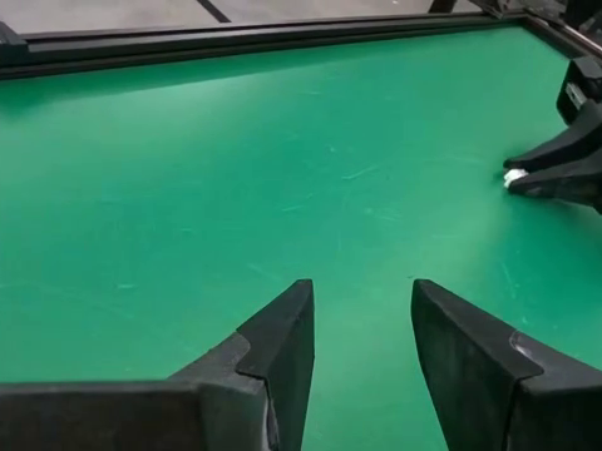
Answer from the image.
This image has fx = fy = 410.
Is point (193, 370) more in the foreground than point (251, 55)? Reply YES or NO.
YES
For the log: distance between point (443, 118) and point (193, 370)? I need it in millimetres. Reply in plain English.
I get 354mm.
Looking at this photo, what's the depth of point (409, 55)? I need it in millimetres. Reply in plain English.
About 431mm from the camera.
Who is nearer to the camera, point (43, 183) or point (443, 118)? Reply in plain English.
Point (43, 183) is in front.
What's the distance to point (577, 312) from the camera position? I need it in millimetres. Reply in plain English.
248mm, roughly.
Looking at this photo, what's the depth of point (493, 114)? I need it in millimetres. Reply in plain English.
It's about 395mm away.
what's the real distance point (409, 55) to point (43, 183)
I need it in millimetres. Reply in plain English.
I get 367mm.
